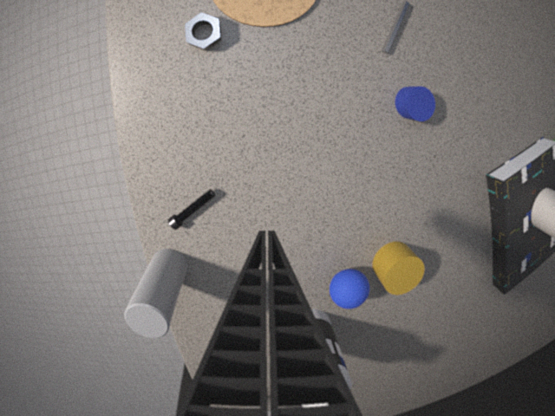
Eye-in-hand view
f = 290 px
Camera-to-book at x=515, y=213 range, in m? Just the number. 0.252
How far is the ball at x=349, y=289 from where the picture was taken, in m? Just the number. 0.250
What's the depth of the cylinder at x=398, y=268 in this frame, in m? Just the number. 0.251
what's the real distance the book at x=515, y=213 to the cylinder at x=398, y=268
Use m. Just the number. 0.166
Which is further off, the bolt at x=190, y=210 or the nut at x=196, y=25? bolt
